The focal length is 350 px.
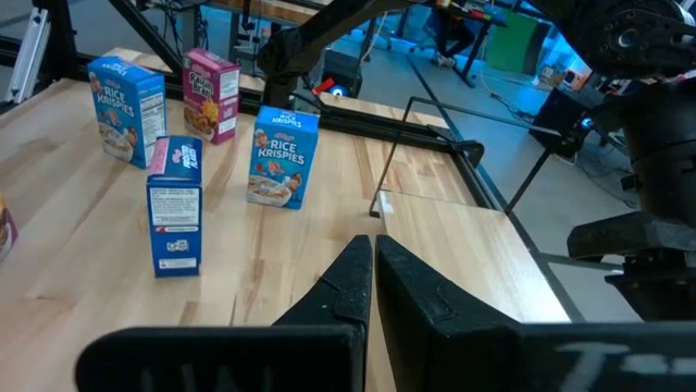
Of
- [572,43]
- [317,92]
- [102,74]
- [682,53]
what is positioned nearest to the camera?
[682,53]

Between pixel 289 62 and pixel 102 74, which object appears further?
pixel 289 62

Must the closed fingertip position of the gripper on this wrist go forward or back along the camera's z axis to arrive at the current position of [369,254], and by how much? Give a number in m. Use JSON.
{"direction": "back", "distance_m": 0.020}

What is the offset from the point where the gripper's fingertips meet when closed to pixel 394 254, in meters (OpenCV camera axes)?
(0.002, -0.003, -0.020)

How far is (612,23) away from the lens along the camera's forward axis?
251mm

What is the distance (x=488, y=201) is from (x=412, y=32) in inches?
176.01

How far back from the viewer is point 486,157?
2.940 metres

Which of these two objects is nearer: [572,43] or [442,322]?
[442,322]

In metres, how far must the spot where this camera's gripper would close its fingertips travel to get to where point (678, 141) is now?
0.252

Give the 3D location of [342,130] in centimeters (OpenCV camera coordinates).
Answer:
(-0.7, -12.6, 69.3)

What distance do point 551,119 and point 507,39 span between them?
155.6cm

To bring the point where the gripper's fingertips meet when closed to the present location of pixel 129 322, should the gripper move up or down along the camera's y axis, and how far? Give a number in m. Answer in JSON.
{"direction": "down", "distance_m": 0.093}

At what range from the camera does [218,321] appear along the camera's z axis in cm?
32.6

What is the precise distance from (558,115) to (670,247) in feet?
11.751

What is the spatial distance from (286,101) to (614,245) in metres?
0.567

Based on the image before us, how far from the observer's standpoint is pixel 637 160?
25.7cm

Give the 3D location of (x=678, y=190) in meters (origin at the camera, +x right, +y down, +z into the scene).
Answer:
(0.217, -0.003, 0.228)

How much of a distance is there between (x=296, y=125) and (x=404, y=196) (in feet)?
0.585

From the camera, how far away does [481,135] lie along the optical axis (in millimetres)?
3313

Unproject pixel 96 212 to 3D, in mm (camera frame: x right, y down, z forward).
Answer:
(-278, 21, 391)

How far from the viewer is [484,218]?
494 millimetres

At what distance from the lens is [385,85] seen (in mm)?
3574

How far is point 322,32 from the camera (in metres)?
0.521

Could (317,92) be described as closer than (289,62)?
No

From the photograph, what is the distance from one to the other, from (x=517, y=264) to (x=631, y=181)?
0.192 metres

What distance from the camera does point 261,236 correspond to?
1.391 ft

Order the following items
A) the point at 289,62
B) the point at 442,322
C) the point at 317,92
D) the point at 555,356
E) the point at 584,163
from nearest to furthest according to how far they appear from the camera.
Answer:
the point at 555,356
the point at 442,322
the point at 289,62
the point at 317,92
the point at 584,163
